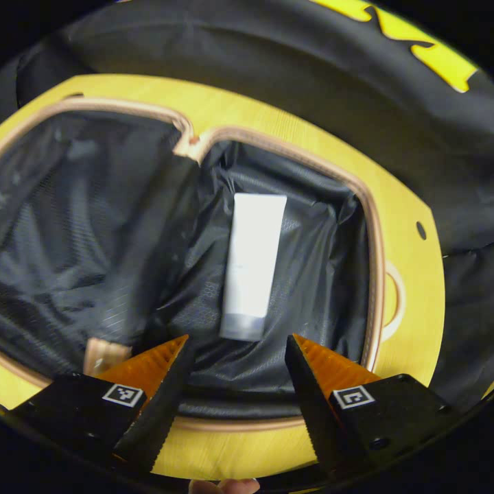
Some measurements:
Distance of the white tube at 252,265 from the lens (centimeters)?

21.2 centimeters

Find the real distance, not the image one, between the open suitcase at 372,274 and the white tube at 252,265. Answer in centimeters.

13.6 centimeters

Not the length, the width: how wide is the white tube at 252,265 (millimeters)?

48 millimeters

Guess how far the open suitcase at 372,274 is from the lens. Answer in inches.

8.4 inches

